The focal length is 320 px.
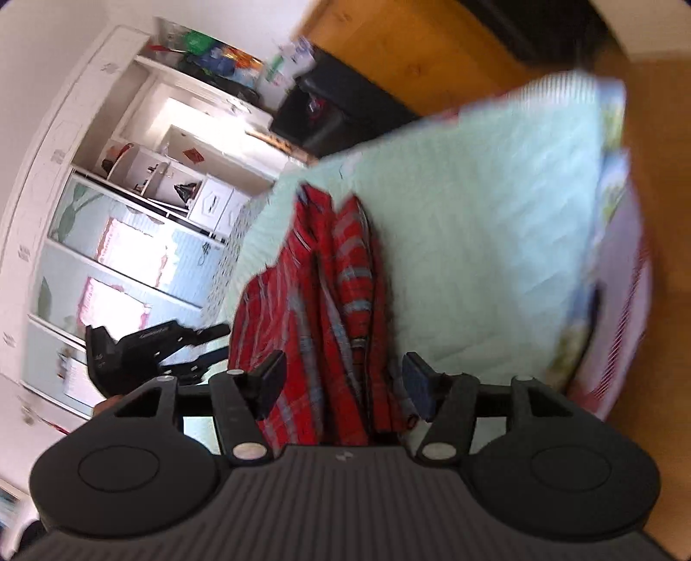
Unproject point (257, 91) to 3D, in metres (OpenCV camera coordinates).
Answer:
(-0.717, -1.551, 2.127)

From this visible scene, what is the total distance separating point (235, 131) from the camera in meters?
2.556

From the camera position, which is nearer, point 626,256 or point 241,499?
point 241,499

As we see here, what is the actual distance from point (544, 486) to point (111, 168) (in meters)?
2.870

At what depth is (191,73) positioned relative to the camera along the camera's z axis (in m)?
1.885

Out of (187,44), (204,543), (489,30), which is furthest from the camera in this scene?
(187,44)

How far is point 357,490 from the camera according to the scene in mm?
48

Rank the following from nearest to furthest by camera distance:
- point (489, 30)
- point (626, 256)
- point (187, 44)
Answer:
point (626, 256) < point (489, 30) < point (187, 44)

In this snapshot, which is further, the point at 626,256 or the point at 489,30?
the point at 489,30

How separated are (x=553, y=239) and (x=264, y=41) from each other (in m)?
2.176

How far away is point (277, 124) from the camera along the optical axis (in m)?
1.438

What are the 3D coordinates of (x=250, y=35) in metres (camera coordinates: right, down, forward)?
(-0.623, -1.607, 1.515)

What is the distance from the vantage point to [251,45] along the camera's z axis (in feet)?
5.335

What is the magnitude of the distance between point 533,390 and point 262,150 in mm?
3067

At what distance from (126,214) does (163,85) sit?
128.5 centimetres

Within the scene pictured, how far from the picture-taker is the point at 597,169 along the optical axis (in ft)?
0.360

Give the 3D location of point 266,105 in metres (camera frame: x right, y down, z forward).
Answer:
(-0.652, -1.450, 2.215)

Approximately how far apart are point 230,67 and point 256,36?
52.7cm

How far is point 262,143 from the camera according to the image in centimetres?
271.1

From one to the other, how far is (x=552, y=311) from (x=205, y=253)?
2.392 metres

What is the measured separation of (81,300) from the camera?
6.008ft

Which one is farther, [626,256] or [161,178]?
[161,178]

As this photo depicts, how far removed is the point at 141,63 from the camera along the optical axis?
167.8cm
